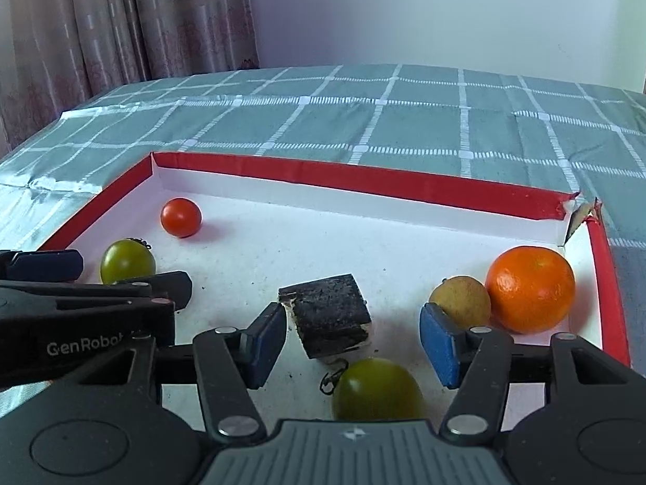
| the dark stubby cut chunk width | 1 inch |
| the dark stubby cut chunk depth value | 5 inches |
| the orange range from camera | 6 inches |
